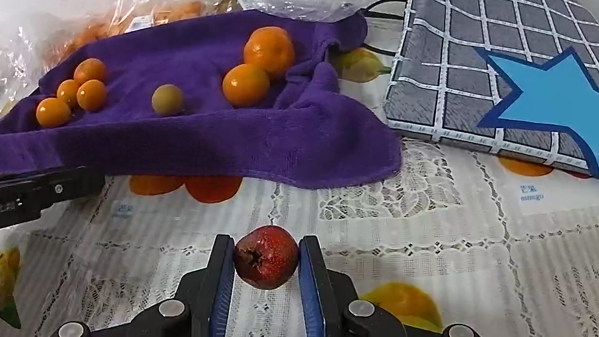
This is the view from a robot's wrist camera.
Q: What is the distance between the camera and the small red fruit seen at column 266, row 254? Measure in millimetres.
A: Roughly 110 millimetres.
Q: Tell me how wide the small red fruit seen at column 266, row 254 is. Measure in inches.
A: Roughly 0.9 inches.
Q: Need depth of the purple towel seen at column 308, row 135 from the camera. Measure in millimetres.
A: Roughly 174 millimetres.
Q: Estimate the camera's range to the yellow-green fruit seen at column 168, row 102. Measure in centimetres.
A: Roughly 24.8 centimetres.
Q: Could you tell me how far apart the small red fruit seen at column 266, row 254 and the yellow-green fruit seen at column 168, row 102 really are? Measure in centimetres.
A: Roughly 17.6 centimetres.
